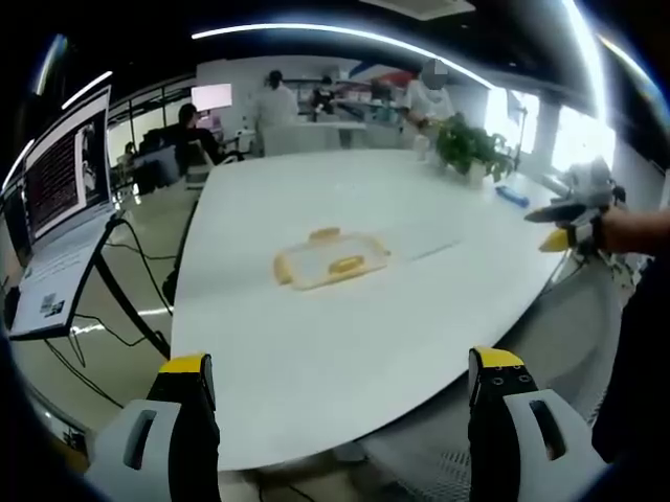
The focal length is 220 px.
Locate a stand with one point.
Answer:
(112, 288)

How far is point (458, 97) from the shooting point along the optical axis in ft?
13.797

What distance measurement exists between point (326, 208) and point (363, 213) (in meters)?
0.097

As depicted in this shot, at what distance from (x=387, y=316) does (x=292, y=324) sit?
5.23 inches

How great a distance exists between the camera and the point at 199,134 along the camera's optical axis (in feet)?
4.722

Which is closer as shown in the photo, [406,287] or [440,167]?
[406,287]

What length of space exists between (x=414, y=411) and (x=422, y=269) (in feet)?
0.822

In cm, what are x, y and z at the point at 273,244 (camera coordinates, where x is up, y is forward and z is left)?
(1.4, 42.8, 13.4)

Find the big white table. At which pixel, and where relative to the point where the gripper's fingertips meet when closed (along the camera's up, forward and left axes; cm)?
[419,210], offset (16.2, 45.8, -21.8)

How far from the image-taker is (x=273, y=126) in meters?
2.034

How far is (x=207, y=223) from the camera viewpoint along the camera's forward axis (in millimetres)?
490

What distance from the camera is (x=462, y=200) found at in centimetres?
68.5

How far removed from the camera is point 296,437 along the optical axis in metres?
0.164

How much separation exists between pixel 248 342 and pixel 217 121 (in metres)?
3.088

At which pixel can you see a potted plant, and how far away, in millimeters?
[469,146], 736 millimeters

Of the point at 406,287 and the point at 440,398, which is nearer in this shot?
the point at 440,398

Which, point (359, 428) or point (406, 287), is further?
point (406, 287)

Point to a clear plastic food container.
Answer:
(330, 258)

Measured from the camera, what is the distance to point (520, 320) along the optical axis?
11.00 inches

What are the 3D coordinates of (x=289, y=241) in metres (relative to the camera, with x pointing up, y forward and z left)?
(0.020, 0.438, 0.104)

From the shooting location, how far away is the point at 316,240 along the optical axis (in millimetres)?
413
